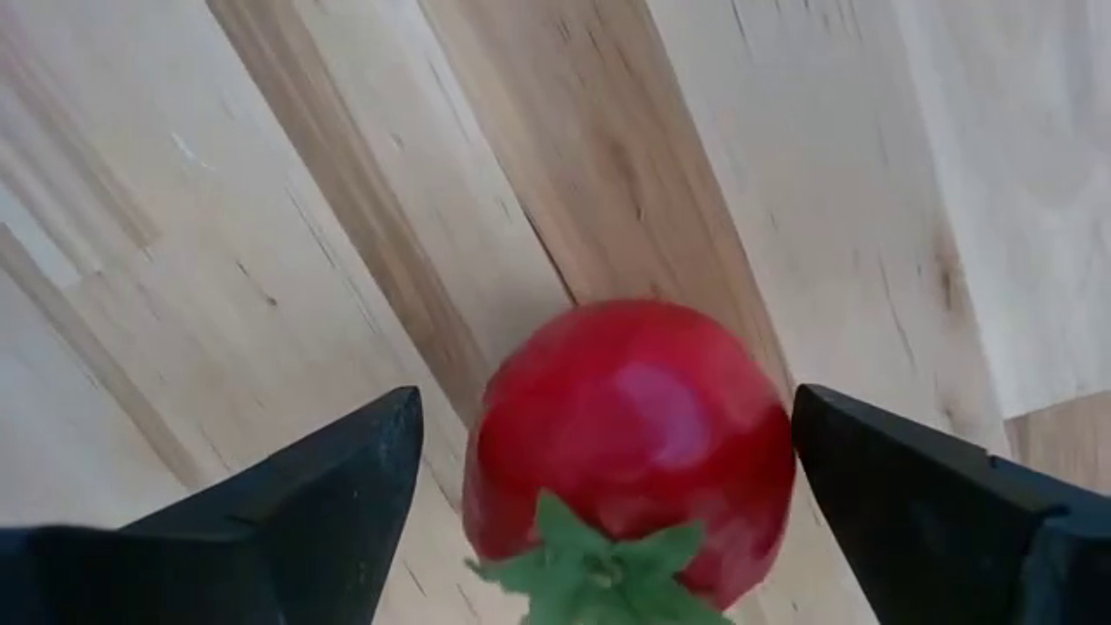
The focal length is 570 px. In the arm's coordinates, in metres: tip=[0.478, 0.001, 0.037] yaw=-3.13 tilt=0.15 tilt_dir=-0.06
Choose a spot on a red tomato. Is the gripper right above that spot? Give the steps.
Red tomato: pixel (634, 424)
Spot straight below the gripper: (620, 408)
Offset right in the picture ≈ 0.003 m
Offset up in the picture ≈ 0.007 m (measured in the arm's xy plane; from this camera angle, the point appears below the landing spot)
Picture right, in the arm's axes = (cos(yaw), sin(yaw)) = (cos(-3.13), sin(-3.13)) = (-1.000, -0.012)
Picture up, in the arm's axes = (-sin(yaw), cos(yaw)) = (0.012, -1.000)
Move = offset right · picture right + offset up · picture up = 0.003 · (-1.000, -0.012) + 0.007 · (0.012, -1.000) = (-0.003, -0.007) m
Goal = tip + move = (0.478, 0.001) + (-0.003, -0.007) = (0.475, -0.006) m
Distance to move = √((-0.003)² + (-0.007)²) = 0.008 m
Lined up (within 0.02 m)? 0.008 < 0.02, so yes
